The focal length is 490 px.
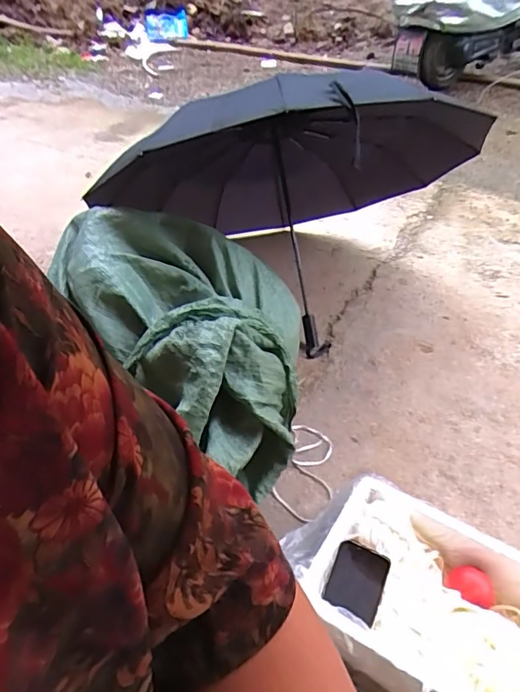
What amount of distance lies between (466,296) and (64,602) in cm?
150.3

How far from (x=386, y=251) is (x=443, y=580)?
1.187 metres

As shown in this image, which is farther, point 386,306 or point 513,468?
point 386,306

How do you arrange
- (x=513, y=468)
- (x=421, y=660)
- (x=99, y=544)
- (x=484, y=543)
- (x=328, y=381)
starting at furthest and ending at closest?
(x=328, y=381) > (x=513, y=468) > (x=484, y=543) > (x=421, y=660) > (x=99, y=544)

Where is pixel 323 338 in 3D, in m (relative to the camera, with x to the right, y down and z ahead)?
(0.181, -0.022, 1.399)

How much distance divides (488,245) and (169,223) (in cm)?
116.5

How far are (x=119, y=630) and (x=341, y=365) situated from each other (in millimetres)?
1144

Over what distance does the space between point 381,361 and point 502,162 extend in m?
1.366

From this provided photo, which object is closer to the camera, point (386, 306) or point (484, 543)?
point (484, 543)

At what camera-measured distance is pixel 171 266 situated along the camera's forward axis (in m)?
0.957

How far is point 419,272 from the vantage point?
1608mm

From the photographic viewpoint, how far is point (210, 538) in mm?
260

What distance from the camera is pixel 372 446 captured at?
107.4cm

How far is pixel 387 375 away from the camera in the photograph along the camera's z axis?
1.250 meters

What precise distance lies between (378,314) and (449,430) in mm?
437

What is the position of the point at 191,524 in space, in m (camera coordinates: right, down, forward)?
(-0.034, 0.088, 0.244)

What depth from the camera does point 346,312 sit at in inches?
58.20

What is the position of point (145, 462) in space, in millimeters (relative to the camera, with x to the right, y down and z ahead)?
(-53, 54, 228)

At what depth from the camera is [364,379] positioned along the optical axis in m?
1.236

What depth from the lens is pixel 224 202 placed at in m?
1.719

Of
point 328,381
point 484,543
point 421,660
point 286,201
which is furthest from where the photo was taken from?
point 286,201

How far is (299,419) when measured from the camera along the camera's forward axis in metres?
1.141
